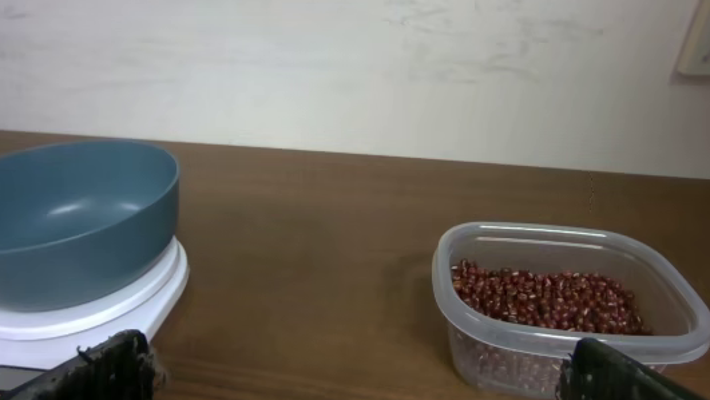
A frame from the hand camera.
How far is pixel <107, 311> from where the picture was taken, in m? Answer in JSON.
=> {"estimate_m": 0.302}
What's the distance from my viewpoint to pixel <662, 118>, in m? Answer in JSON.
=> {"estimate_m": 0.565}
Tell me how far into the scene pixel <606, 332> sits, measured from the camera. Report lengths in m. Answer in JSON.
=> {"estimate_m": 0.279}
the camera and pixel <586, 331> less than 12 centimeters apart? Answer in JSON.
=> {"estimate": false}
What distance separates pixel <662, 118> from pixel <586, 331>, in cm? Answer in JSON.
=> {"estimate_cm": 43.3}
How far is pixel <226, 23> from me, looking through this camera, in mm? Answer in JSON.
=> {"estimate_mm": 574}
